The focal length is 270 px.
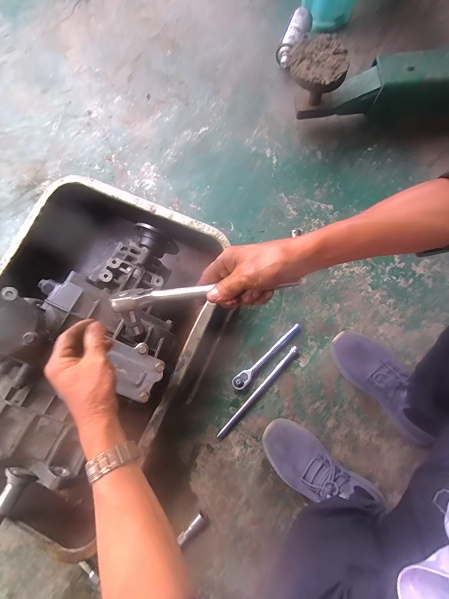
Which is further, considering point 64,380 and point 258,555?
point 258,555

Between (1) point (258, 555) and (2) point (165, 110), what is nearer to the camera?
(1) point (258, 555)

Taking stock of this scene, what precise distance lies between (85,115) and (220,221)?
1.501ft

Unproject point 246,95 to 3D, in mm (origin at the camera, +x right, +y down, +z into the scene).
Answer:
(61, -572, 762)

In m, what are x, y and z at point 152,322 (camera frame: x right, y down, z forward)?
(-0.134, 0.043, 0.506)

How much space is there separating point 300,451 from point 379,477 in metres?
0.182

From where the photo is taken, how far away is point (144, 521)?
9.85 inches

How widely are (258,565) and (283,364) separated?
1.247ft

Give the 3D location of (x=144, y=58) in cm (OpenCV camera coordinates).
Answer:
(-23.0, -69.3, 78.2)

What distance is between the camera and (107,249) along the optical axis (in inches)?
26.12

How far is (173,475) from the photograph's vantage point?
0.559 meters

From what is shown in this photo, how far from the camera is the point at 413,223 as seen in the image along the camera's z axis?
27.8 centimetres

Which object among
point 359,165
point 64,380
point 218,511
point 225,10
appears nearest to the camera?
point 64,380

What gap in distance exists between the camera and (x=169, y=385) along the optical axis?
1.631 ft

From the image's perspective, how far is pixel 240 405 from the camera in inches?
23.16

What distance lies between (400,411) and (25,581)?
2.582 feet

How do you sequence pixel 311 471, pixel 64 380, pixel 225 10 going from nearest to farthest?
pixel 64 380, pixel 311 471, pixel 225 10

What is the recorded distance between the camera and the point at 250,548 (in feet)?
1.732

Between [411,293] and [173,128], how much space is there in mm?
731

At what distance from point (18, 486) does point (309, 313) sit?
623 mm

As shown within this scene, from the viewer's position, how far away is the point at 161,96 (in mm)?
754

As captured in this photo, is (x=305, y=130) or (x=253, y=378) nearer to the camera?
(x=253, y=378)

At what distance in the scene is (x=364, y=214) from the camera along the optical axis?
290 millimetres
